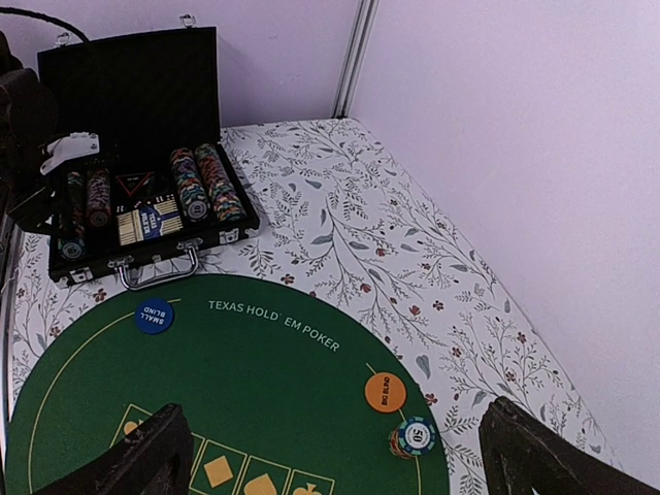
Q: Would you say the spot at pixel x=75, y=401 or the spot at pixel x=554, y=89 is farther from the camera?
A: spot at pixel x=554, y=89
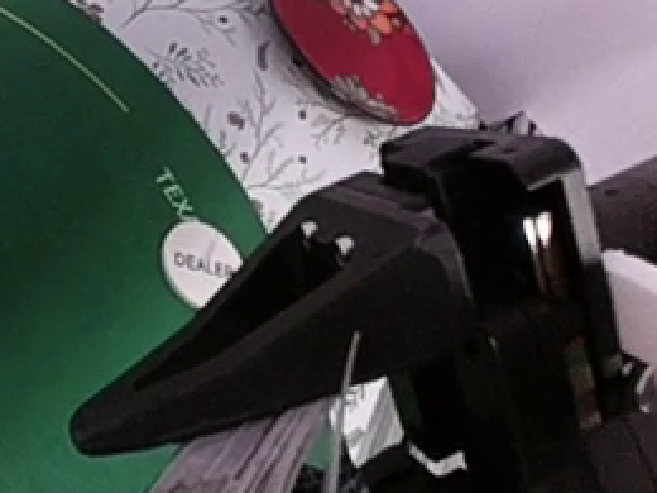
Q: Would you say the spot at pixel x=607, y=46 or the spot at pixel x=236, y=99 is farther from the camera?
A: spot at pixel x=607, y=46
